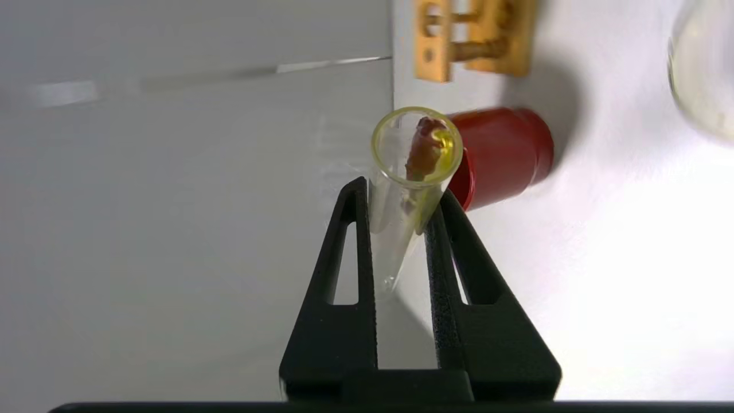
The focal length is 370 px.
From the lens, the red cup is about 26.9 cm away.
